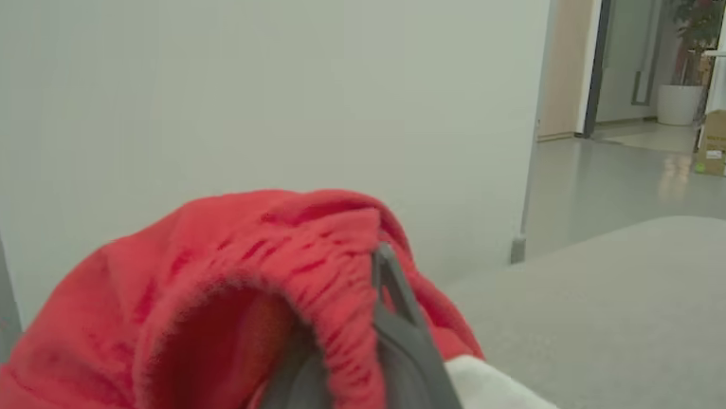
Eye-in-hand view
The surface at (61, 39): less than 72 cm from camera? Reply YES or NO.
YES
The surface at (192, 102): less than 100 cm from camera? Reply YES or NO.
YES
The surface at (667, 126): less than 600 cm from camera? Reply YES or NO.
YES
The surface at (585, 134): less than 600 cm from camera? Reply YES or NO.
YES
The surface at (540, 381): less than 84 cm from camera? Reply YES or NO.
YES
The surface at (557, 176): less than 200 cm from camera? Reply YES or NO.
NO
